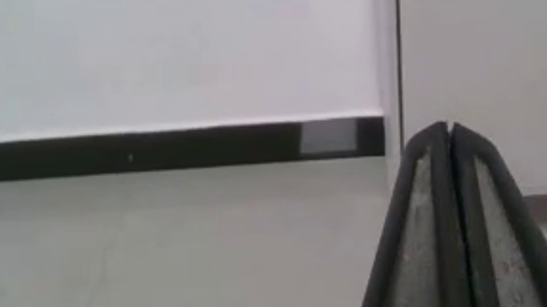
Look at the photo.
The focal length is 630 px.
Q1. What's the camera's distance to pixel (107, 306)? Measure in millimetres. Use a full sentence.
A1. From the viewpoint of this photo, pixel (107, 306) is 701 millimetres away.

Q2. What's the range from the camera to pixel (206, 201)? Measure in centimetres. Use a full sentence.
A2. From the lens, pixel (206, 201) is about 79.5 centimetres away.

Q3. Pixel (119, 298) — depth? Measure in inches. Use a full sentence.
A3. Pixel (119, 298) lies at roughly 27.8 inches from the camera.

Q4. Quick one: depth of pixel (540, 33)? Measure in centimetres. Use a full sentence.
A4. The depth of pixel (540, 33) is 47.2 centimetres.

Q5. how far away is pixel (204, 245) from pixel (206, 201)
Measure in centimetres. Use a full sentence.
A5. Between pixel (206, 201) and pixel (204, 245), the distance is 6.9 centimetres.

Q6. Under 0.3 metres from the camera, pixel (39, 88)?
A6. nope

